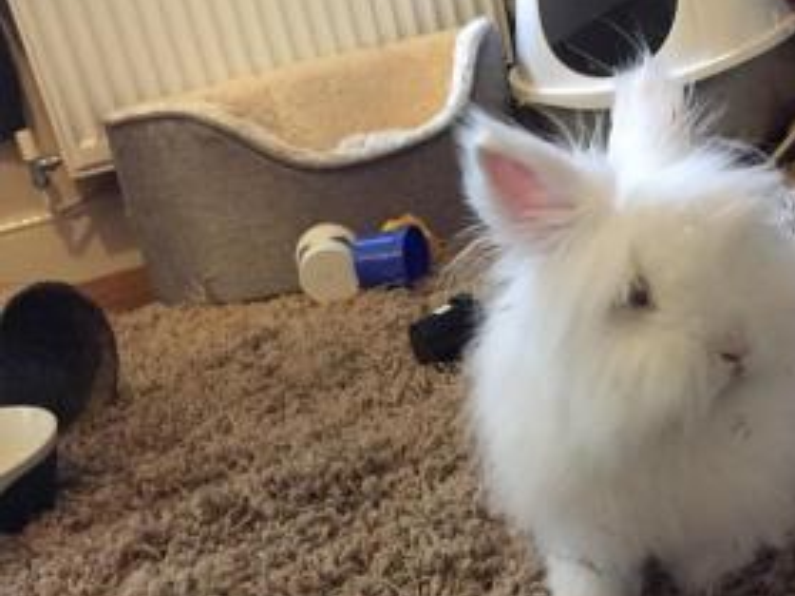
Weighing the grey pet bed cushion at pixel (300,158) against point (730,591) for camera distance, the nearer is point (730,591).
Between point (343,101) and point (733,551), the object deeper in the scene is point (343,101).
Point (750,27) is at a depth of 186cm.
